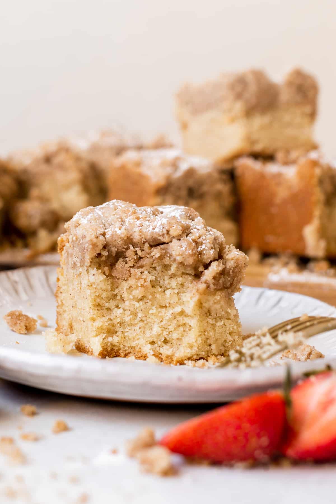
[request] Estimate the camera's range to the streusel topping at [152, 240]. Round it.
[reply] Looks like 32 centimetres.
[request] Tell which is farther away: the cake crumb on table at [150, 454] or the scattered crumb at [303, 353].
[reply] That would be the scattered crumb.
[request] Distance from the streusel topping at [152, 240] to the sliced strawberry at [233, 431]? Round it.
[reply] That's roughly 10 centimetres.
